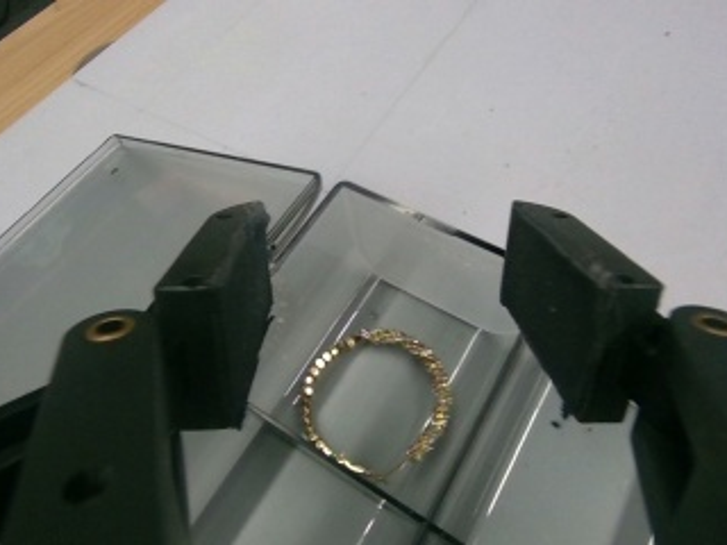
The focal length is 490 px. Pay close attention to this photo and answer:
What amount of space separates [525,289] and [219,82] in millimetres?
190

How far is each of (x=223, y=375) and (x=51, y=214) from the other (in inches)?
6.46

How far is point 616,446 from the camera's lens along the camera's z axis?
13.7 cm

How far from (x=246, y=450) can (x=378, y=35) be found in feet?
0.64

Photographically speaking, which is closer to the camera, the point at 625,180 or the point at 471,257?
the point at 471,257

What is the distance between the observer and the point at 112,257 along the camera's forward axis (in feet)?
0.60

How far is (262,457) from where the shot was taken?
14.3cm

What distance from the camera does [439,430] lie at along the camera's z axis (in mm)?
141

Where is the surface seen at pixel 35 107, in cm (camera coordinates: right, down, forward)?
(-15.4, -7.7, 23.0)

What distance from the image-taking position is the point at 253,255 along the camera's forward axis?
0.09 m

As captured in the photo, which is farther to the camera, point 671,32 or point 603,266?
point 671,32

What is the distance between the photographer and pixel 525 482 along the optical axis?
0.14 metres

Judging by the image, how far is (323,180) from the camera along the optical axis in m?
0.19

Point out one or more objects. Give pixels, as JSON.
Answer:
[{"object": "clear grey compartment box", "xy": [396, 241]}, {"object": "gold bracelet", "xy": [375, 403]}]

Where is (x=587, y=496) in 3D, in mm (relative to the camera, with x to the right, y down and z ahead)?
(60, 60, 132)

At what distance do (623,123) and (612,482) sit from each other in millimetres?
138

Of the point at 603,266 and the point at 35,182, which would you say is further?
the point at 35,182

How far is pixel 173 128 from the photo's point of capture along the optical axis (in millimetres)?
216
